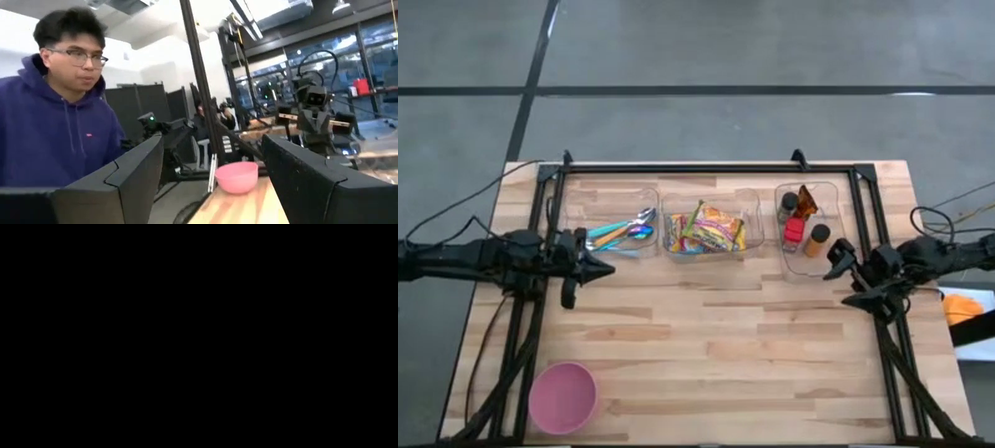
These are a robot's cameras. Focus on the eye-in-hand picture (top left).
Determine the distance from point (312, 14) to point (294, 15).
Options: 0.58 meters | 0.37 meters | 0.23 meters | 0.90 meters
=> 0.37 meters
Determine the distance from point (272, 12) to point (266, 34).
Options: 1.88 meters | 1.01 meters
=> 1.01 meters
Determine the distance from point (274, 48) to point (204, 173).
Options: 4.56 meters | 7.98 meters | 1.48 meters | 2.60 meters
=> 4.56 meters
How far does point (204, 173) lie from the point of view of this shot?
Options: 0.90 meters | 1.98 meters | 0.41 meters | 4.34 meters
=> 0.90 meters
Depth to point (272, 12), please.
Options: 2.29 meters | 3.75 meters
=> 3.75 meters
